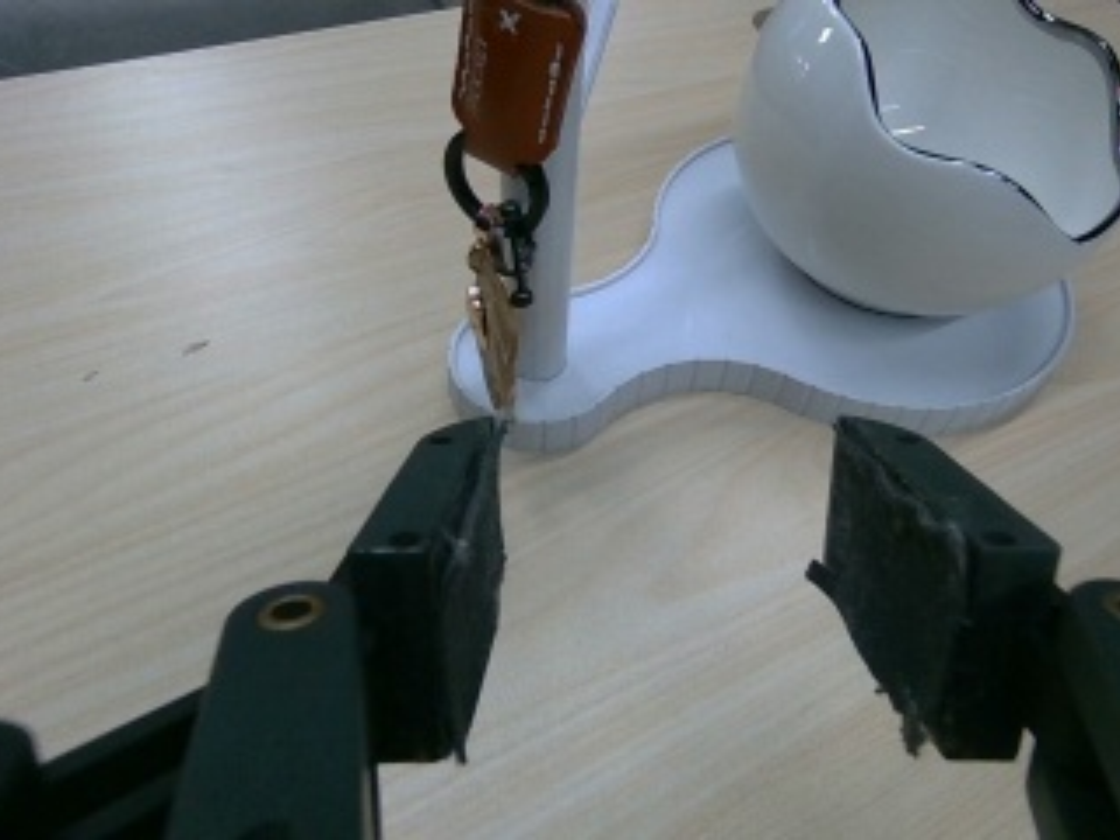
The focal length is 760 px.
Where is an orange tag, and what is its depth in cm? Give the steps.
Location: (488, 106)
Endpoints: (455, 75), (569, 91)
Apparent size = √((569 - 455)² + (91 - 75)²) = 115 px
True size ≈ 2.4 cm
Depth = focal length · true size / apparent size = 760 · 2.4 / 115 = 15.9 cm
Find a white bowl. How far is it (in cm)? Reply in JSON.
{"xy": [974, 113], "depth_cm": 29.6}
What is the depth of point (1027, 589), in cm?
7.1
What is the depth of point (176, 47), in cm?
153.3
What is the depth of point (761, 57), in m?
0.24
